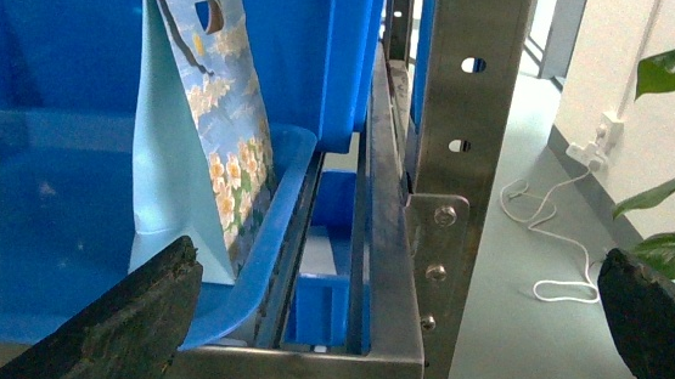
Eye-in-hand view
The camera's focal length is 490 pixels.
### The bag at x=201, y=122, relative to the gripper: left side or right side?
left

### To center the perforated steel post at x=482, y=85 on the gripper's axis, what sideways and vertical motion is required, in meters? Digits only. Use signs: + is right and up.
(0.054, -0.032)

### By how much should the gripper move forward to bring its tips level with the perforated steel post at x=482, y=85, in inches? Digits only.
6.5

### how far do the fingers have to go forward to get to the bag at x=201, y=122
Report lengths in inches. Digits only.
4.9

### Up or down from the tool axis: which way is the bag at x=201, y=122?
down

